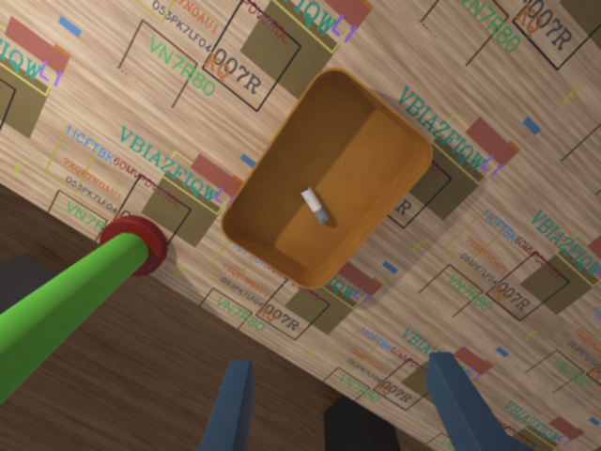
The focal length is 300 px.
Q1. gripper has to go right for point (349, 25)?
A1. yes

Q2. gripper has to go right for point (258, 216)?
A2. no

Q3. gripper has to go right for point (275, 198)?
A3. no

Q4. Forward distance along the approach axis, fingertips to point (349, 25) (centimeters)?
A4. That'd be 32.2 centimeters.

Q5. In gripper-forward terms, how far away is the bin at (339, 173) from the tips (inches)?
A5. Approximately 12.4 inches.

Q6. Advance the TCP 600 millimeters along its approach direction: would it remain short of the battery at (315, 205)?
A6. no

